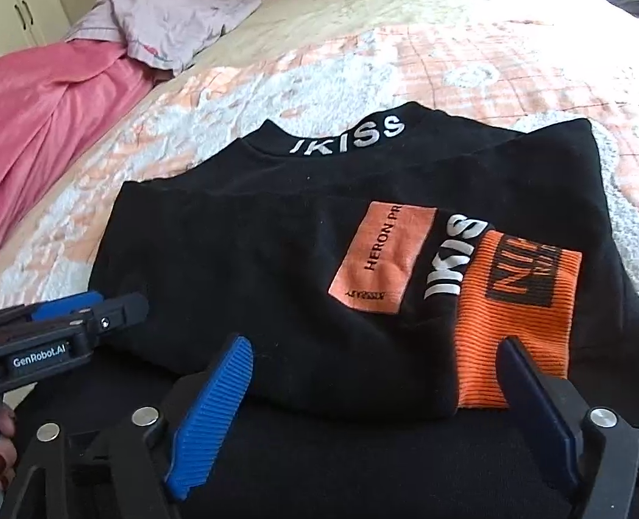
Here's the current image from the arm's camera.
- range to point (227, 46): 75.5cm
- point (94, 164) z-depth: 47.6cm
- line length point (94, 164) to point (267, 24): 60.3cm
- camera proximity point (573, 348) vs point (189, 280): Point (573, 348)
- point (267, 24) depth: 81.7cm
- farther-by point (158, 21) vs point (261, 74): 25.7cm
